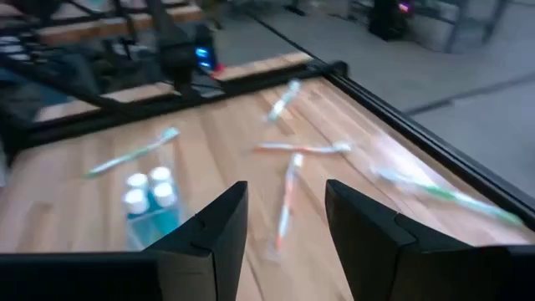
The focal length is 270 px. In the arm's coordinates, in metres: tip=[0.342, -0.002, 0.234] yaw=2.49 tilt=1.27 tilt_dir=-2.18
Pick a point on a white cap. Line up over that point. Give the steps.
White cap: at (135, 199)
Spot straight below the gripper: below the image
Gap right in the image ≈ -0.182 m
Gap up in the image ≈ 0.138 m
Image right, in the arm's axes = (cos(yaw), sin(yaw)) = (cos(2.49), sin(2.49)) = (-0.795, 0.606)
Image up, in the arm's axes = (-sin(yaw), cos(yaw)) = (-0.606, -0.795)
Move = gap right × image right + gap up × image up = -0.182 × (-0.795, 0.606) + 0.138 × (-0.606, -0.795) = (0.061, -0.220) m
New position = tip + move = (0.342, -0.002) + (0.061, -0.220) = (0.403, -0.222) m
Distance to move = √(0.061² + (-0.220)²) = 0.228 m
Already lined up (within 0.02 m)? 0.228 ≥ 0.02, so no
